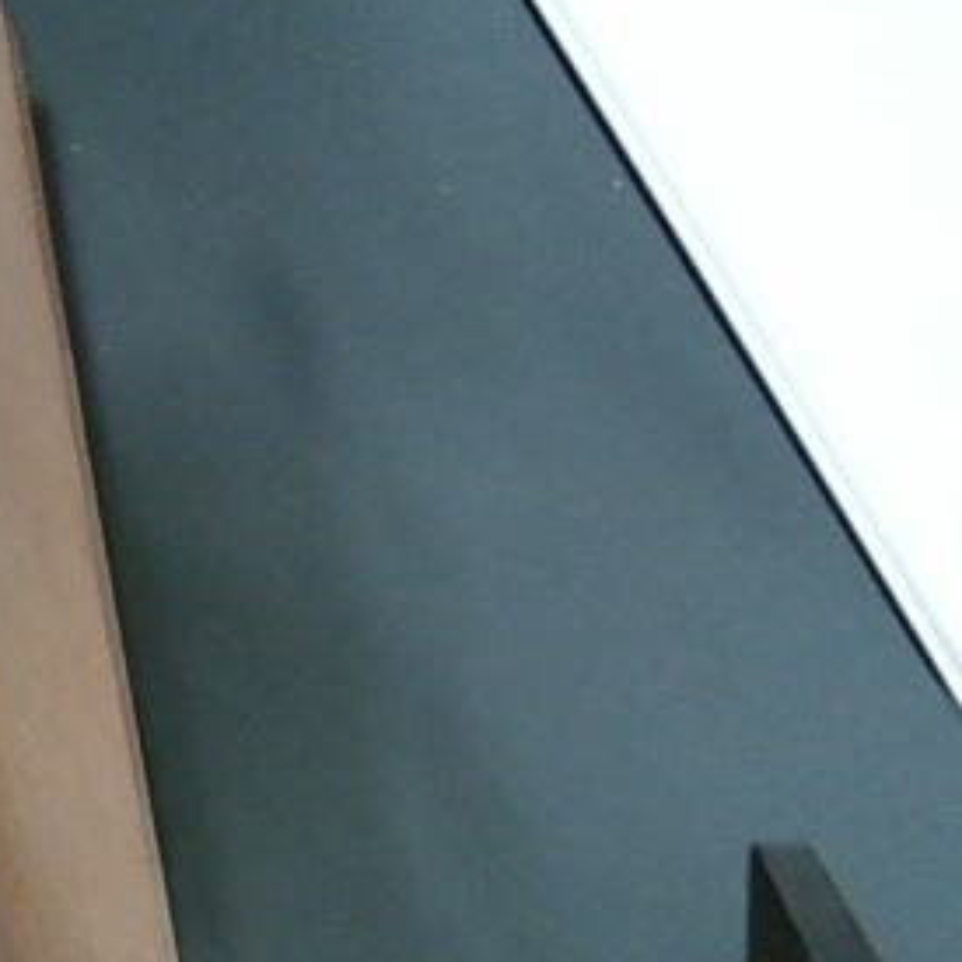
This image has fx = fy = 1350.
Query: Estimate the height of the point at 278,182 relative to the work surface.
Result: It's 0.0 inches up.
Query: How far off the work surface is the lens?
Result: It's 14.3 inches up.
